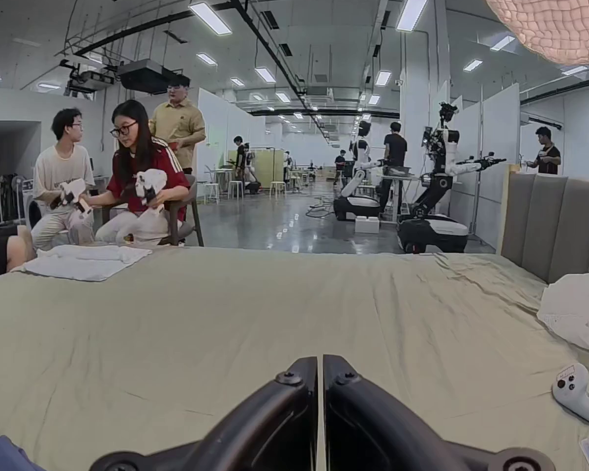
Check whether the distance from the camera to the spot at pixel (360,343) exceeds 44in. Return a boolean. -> False
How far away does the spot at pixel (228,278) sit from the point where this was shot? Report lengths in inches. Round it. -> 32in, roughly.
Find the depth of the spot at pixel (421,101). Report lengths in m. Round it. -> The spot at pixel (421,101) sits about 5.16m away.
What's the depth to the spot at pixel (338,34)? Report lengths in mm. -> Approximately 5792mm.
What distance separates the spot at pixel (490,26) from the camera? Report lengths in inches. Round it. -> It's roughly 172in from the lens.
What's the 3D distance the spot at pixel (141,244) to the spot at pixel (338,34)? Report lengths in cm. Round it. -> I'd say 709cm.
